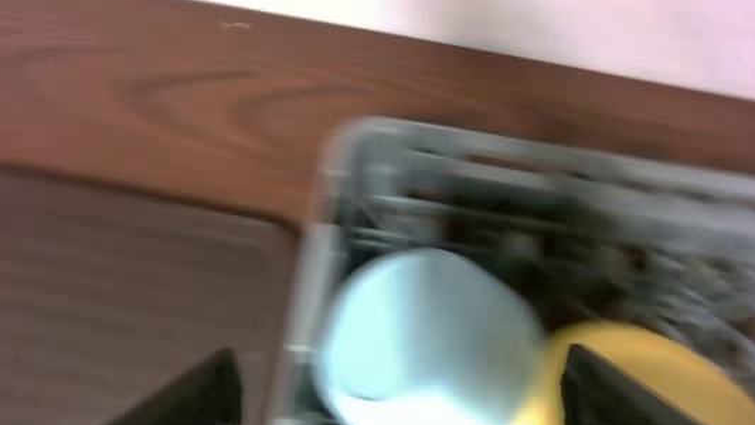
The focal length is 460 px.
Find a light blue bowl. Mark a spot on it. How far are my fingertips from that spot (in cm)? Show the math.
Where the fingertips would meet: at (391, 387), depth ≈ 9.5 cm
Light blue bowl: at (425, 356), depth ≈ 21.0 cm
Forward = object depth - fingertip depth = 21.0 - 9.5 = 11.5 cm
Right of the fingertips ≈ 1.5 cm
Down from the fingertips ≈ 2.8 cm
Straight-line distance = sqrt(forward^2 + right^2 + down^2) = sqrt(11.5^2 + 1.5^2 + 2.8^2) = 11.9 cm
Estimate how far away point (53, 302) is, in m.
0.31
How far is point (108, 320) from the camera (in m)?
0.31
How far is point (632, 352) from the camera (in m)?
0.20
